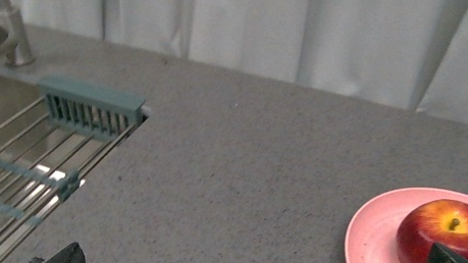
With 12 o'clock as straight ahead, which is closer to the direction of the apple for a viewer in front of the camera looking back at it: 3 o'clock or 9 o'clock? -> 9 o'clock
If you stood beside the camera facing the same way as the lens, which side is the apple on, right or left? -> right
